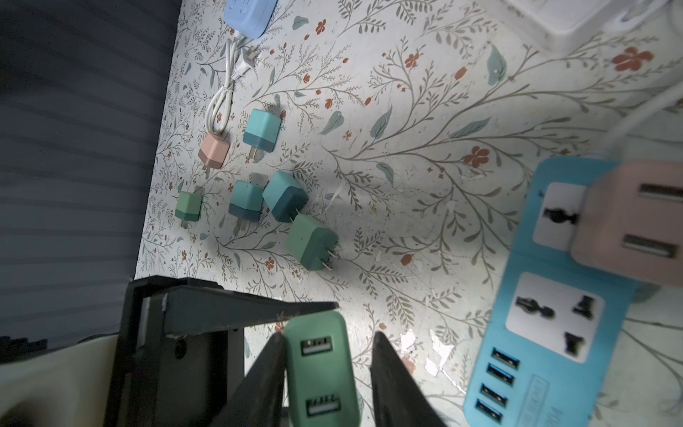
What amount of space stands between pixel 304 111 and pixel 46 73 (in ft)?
1.892

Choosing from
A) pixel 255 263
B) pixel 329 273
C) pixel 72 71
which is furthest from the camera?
pixel 72 71

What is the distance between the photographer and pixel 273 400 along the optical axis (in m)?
0.063

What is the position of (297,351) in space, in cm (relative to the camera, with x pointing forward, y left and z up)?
(9.3, 1.2, -5.2)

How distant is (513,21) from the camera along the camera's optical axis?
166mm

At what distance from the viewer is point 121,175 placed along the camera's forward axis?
587 mm

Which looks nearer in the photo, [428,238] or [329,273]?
[428,238]

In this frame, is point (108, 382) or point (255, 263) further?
point (255, 263)

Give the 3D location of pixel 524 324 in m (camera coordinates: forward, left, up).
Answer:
(0.135, -0.110, -0.062)

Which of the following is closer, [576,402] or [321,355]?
[321,355]

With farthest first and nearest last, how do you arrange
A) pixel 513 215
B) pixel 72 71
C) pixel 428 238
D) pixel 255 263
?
pixel 72 71 → pixel 255 263 → pixel 428 238 → pixel 513 215

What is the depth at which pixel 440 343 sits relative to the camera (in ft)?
0.608

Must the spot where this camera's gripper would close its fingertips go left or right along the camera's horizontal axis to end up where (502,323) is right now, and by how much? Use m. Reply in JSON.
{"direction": "right", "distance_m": 0.103}

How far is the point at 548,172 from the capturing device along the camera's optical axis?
0.135 m

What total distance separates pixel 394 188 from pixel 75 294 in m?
0.752

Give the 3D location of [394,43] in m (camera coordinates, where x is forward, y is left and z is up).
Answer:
(0.236, -0.065, 0.152)

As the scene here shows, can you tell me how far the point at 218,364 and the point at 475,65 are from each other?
27.1cm

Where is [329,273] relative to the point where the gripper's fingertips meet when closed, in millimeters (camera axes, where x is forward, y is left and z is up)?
(160, -2, -15)

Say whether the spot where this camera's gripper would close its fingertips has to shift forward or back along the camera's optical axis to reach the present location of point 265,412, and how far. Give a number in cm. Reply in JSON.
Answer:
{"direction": "back", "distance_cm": 3.6}

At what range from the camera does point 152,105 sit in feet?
2.028

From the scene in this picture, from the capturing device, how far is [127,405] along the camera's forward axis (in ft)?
0.339

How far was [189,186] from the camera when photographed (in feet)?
1.554

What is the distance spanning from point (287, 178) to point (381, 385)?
0.741 ft

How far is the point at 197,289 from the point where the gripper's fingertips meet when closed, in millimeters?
68

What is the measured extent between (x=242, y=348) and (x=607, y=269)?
190mm

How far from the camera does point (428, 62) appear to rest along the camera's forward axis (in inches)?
8.41

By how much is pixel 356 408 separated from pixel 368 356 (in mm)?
150
